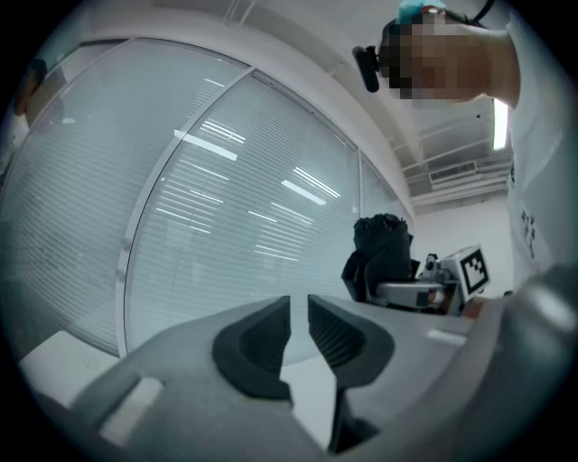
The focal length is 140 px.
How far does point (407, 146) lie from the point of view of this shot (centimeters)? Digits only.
191.7
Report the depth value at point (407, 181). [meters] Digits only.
2.465
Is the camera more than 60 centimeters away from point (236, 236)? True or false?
false
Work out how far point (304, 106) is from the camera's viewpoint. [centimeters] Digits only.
85.2
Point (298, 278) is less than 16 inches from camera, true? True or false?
false
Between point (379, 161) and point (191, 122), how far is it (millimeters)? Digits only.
1970
